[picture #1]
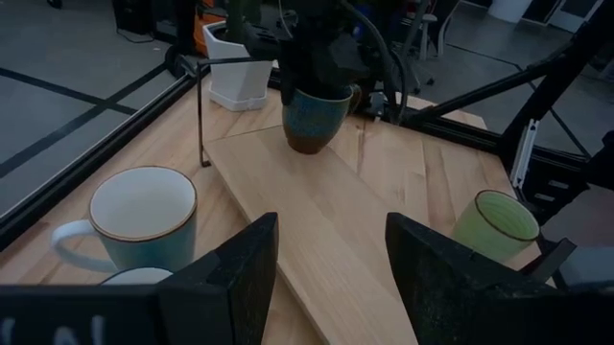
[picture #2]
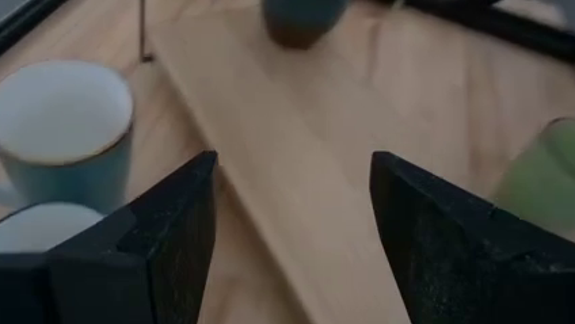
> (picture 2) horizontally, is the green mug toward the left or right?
right
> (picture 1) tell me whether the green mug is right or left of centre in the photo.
right
